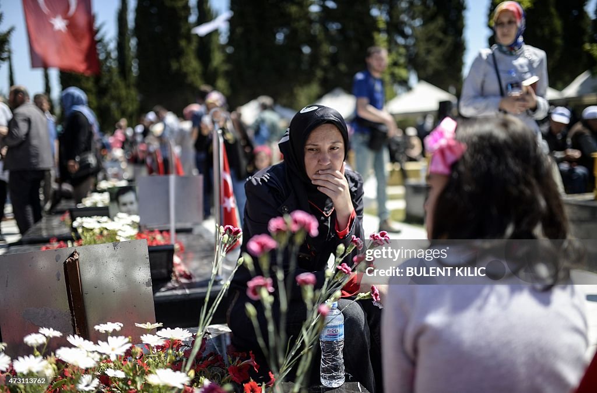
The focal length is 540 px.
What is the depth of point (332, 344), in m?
2.238
